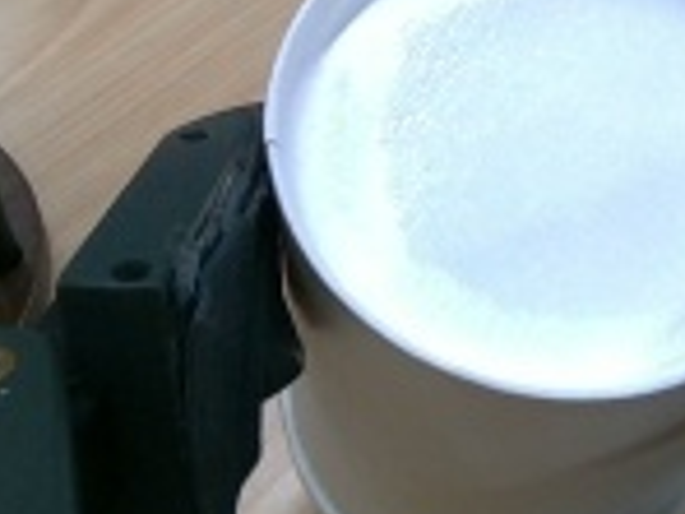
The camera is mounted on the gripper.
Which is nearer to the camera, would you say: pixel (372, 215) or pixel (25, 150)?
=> pixel (372, 215)
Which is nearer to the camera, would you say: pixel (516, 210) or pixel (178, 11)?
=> pixel (516, 210)
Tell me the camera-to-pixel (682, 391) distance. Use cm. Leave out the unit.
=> 8.4
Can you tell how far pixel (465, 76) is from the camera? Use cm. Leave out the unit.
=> 9.8
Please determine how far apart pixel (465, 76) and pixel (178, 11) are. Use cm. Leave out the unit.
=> 21.2
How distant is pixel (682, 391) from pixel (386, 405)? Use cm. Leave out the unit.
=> 2.8
